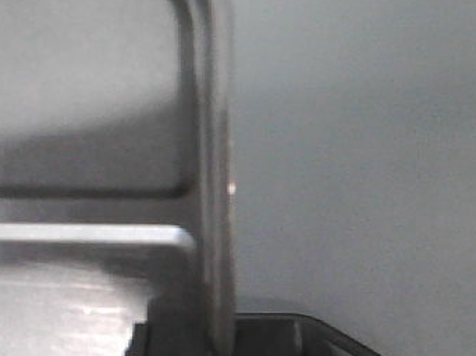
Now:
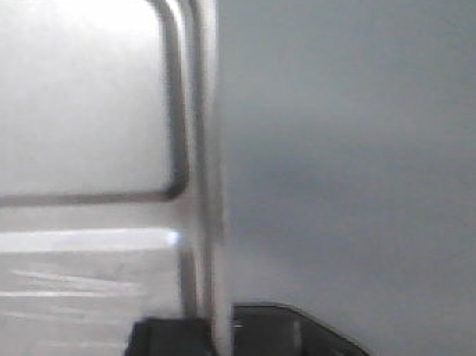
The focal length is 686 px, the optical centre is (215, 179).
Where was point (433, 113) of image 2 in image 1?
[450, 100]
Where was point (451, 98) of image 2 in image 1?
[468, 84]
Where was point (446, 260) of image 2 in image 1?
[462, 248]
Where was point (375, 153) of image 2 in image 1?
[391, 140]
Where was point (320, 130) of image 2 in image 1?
[336, 117]
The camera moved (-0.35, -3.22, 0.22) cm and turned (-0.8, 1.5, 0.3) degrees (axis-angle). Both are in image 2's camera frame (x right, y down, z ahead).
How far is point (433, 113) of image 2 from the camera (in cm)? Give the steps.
In image 1: (450, 100)
Lens distortion: small
With the camera's turn undone = (450, 100) rotated by (0.8, -1.5, -0.3) degrees = (430, 90)
Shift in y = 90 - 113 = -23 px
Pixels from centre = 90 - 179 = -89 px
Depth = (focal length * move down - pixels from centre * move ahead) / shift = (686 * (-3.22) - (-89) * 0.22) / (-23) = (-2208.92 - (-19.58)) / (-23) = -2189.34 / (-23) = 95.2 cm
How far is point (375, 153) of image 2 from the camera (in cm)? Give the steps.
In image 1: (391, 140)
Lens distortion: small
With the camera's turn undone = (391, 140) rotated by (0.8, -1.5, -0.3) degrees = (372, 130)
Shift in y = 130 - 153 = -23 px
Pixels from centre = 130 - 179 = -49 px
Depth = (focal length * move down - pixels from centre * move ahead) / shift = (686 * (-3.22) - (-49) * 0.22) / (-23) = (-2208.92 - (-10.78)) / (-23) = -2198.14 / (-23) = 95.6 cm
